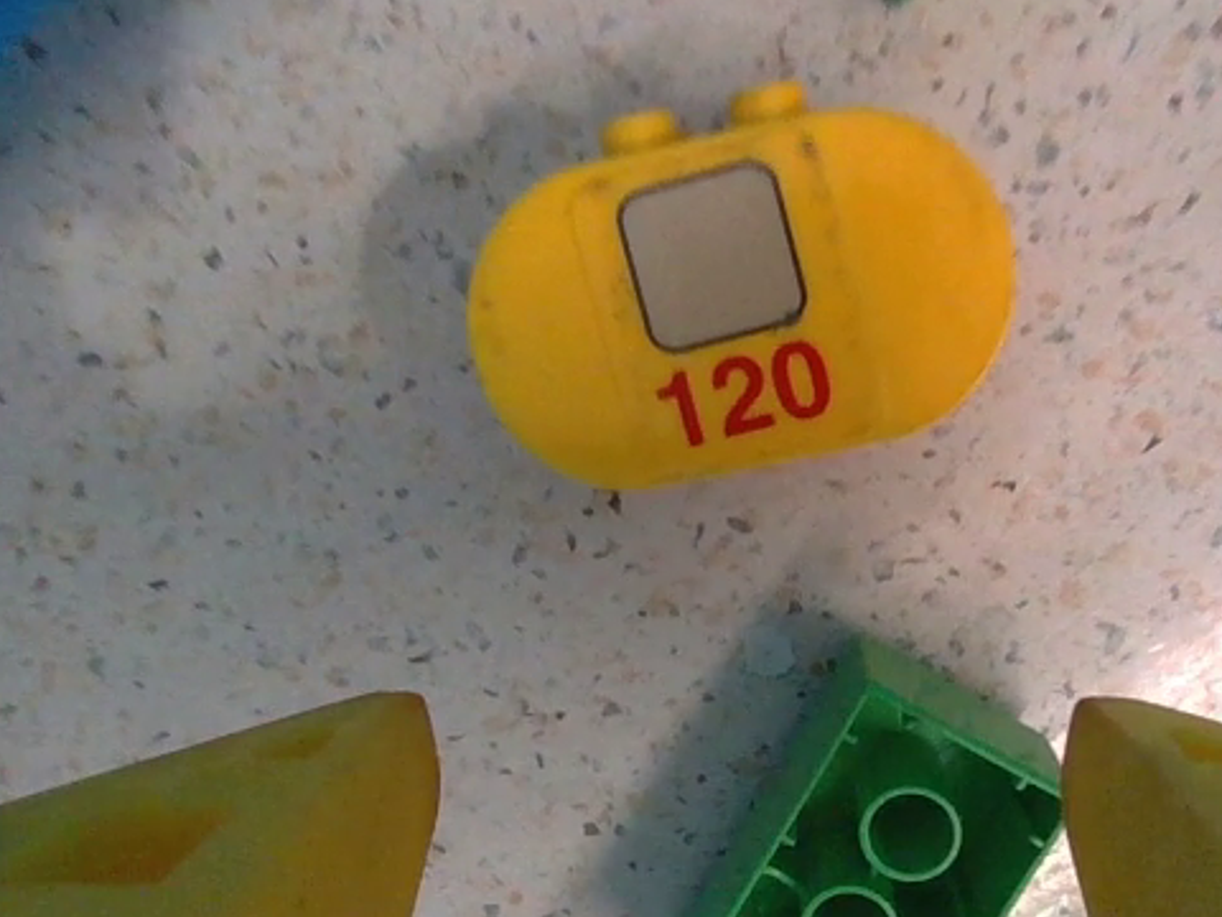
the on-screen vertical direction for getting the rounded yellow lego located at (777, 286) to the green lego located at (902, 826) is down
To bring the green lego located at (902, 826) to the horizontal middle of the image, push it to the left.
